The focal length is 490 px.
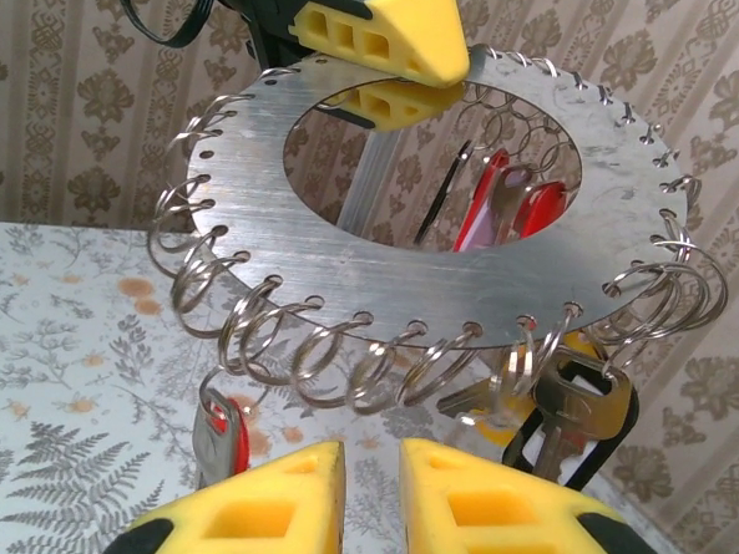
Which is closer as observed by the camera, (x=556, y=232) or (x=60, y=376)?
(x=556, y=232)

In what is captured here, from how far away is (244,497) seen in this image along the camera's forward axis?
2.74 inches

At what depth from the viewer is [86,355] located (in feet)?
1.48

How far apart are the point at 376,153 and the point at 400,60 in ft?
2.53

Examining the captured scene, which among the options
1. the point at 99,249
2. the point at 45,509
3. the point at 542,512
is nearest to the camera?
the point at 542,512

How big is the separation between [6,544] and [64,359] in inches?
6.94

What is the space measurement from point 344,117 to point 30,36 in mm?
587

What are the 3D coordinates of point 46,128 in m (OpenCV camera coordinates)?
(-0.423, -0.195, 0.630)

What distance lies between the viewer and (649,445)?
22.30 inches

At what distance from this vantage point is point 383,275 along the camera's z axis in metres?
0.11

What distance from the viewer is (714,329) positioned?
52.1cm

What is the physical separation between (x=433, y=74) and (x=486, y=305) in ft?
0.32

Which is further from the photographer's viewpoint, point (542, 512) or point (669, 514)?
point (669, 514)

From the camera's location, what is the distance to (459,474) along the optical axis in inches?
2.91

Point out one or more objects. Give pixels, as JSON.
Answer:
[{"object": "keyring", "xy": [415, 272]}]

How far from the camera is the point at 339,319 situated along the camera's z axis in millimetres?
102

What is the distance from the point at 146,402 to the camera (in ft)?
1.41

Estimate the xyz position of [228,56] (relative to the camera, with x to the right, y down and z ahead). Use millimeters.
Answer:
(-205, -321, 704)
